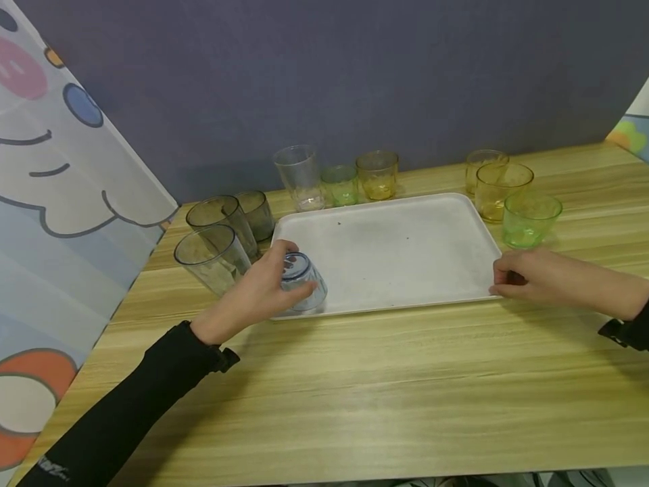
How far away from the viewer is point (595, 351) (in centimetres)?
33.2

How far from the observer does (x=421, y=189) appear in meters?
0.633

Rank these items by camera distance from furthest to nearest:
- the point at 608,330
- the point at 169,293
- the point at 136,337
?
1. the point at 169,293
2. the point at 136,337
3. the point at 608,330

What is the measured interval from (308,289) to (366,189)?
1.020ft

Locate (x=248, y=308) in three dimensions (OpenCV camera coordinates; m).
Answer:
(-0.087, 0.083, 0.359)

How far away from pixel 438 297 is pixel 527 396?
0.159 meters

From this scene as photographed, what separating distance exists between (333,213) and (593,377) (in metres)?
0.465

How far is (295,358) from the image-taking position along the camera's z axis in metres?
0.411

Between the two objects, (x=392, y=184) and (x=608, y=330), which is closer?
(x=608, y=330)

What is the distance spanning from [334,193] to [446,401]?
43.7cm

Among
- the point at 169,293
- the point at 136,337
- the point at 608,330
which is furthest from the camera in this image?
the point at 169,293

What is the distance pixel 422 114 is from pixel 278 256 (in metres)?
0.430

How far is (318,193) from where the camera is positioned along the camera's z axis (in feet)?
2.044

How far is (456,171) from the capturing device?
2.145 ft

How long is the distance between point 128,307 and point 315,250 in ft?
1.108

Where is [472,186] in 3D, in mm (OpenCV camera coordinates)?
(285, -122, 570)

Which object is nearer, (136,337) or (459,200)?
(136,337)

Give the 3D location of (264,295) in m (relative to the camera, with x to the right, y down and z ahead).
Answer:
(-0.071, 0.069, 0.370)

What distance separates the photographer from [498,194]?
0.501 m

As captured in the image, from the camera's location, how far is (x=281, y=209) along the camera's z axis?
0.677 m

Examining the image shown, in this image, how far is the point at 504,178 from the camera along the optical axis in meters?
0.518

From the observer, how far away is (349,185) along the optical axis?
0.609 metres

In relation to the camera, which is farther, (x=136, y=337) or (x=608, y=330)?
(x=136, y=337)
